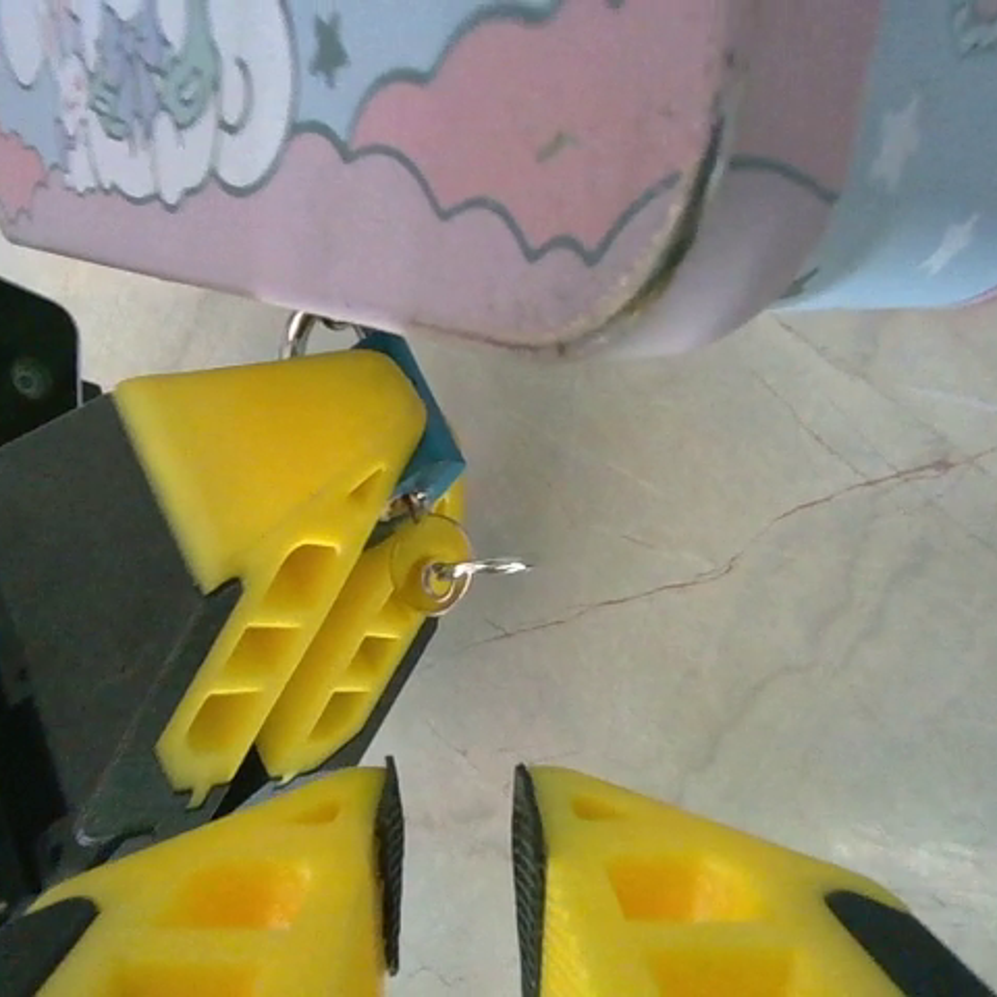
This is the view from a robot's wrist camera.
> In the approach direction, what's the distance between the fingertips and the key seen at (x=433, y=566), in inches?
Close to 1.8in.
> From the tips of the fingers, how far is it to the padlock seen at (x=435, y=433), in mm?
I'd put it at 52mm.
